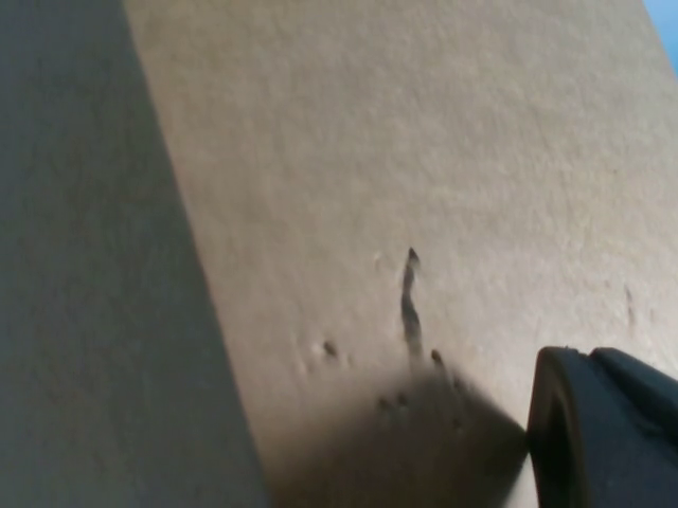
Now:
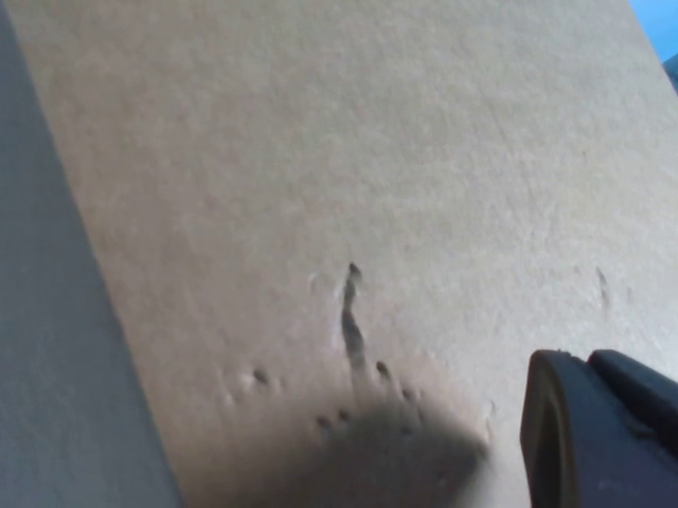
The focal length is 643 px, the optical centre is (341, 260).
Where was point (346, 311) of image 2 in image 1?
[406, 295]
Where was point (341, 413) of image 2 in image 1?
[400, 396]
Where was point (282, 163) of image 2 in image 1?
[351, 140]
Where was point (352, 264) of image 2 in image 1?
[411, 249]
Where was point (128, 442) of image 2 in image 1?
[206, 399]
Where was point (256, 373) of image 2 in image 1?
[327, 345]
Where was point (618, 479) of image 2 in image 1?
on the gripper
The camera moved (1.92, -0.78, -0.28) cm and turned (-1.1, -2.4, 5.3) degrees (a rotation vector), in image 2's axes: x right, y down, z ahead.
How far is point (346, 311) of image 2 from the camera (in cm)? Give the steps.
In image 1: (406, 295)
Lens distortion: small
Corrected for the turn = (406, 295) rotated by (1.1, 2.4, -5.3) degrees = (436, 275)
Shift in x = 436 - 346 = 90 px
Pixels from centre = 436 - 341 = 95 px
Depth = (focal length * move right - pixels from centre * move ahead) / shift = (643 * 1.92 - 95 * (-0.28)) / 90 = (1234.56 - (-26.6)) / 90 = 1261.16 / 90 = 14.0 cm
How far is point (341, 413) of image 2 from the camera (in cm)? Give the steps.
In image 1: (400, 396)
Lens distortion: small
Corrected for the turn = (400, 396) rotated by (1.1, 2.4, -5.3) degrees = (439, 377)
Shift in x = 439 - 341 = 98 px
Pixels from centre = 439 - 341 = 98 px
Depth = (focal length * move right - pixels from centre * move ahead) / shift = (643 * 1.92 - 98 * (-0.28)) / 98 = (1234.56 - (-27.44)) / 98 = 1262 / 98 = 12.9 cm
